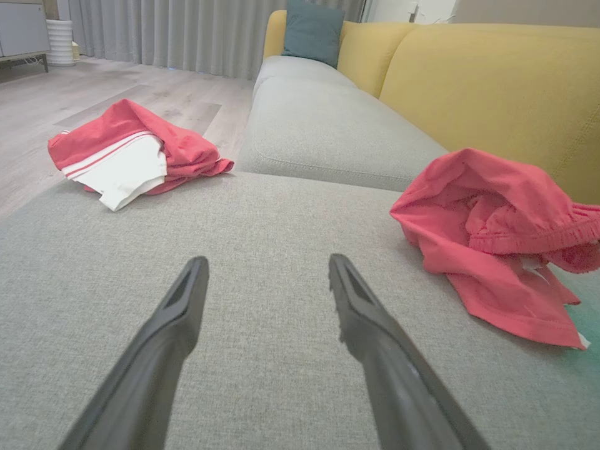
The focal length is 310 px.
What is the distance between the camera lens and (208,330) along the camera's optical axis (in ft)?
0.675

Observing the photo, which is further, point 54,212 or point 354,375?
point 54,212

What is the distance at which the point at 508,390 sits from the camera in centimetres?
21.6

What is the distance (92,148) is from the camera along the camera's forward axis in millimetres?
349

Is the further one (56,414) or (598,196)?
(598,196)

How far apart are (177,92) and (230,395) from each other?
2.684 m

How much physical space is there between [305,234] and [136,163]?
0.209 m

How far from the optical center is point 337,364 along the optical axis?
20.6cm

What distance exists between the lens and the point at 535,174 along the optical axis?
26.5cm

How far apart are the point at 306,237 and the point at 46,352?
0.233 m

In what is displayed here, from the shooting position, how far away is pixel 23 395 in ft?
0.490

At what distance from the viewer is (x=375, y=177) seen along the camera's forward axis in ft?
2.146

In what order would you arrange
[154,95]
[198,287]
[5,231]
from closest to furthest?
[198,287]
[5,231]
[154,95]

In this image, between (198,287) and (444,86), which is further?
(444,86)

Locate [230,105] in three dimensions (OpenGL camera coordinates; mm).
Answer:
(-528, 905, -2297)

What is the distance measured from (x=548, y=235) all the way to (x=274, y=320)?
21.7cm

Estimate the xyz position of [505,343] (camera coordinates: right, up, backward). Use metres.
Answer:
(0.161, -0.093, -0.249)

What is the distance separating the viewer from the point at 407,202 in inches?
12.42

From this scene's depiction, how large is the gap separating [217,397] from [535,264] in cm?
27.5

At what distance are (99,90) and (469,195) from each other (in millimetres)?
2547

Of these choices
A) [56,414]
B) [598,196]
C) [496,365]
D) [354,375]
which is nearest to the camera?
[56,414]

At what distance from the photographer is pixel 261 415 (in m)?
0.171

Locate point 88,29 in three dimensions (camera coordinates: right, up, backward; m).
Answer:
(-2.236, 2.089, -3.017)
